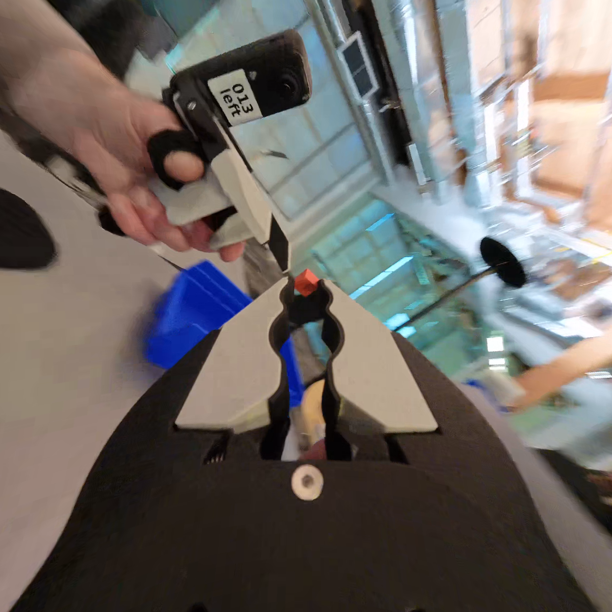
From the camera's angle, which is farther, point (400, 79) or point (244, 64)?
point (400, 79)

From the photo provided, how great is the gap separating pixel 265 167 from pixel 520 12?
11.802 ft

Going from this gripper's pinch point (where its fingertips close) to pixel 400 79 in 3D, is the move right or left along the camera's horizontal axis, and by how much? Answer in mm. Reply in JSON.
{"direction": "right", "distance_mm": 1020}

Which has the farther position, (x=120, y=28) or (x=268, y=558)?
(x=120, y=28)

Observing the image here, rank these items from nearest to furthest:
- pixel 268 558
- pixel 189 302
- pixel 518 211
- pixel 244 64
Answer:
pixel 268 558 → pixel 244 64 → pixel 189 302 → pixel 518 211

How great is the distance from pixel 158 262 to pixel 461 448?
0.623 meters

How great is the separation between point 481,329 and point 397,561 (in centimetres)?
549.4

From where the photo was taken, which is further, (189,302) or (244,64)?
(189,302)

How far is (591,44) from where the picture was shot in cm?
190.1

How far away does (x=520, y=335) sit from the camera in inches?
135.89

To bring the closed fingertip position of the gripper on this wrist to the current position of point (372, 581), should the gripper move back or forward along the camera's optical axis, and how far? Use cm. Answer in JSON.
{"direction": "back", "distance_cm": 11.4}

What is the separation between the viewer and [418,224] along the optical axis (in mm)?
3905

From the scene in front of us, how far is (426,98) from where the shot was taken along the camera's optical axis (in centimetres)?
277.6

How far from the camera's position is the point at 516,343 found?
344.0cm

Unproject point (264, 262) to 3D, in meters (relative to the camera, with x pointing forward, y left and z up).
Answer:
(4.814, 0.774, 0.816)

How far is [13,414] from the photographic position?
224 mm

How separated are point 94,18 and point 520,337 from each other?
4.831 m

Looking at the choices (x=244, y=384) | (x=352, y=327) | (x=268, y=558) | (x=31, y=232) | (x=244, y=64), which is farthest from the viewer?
(x=31, y=232)

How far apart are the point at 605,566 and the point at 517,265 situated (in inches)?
63.75

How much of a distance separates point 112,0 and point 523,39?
3.131m

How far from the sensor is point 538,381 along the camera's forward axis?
2093mm

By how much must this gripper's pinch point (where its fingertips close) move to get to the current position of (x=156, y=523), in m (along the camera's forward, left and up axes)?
(-0.108, 0.026, -0.052)

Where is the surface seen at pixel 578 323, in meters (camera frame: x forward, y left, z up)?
(2.336, -2.476, -0.155)

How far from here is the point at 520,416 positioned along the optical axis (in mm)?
3258

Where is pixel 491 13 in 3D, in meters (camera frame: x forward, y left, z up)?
(1.909, -1.380, 2.172)

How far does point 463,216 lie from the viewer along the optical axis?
3.468 metres

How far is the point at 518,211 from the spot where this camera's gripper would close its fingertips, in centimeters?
342.5
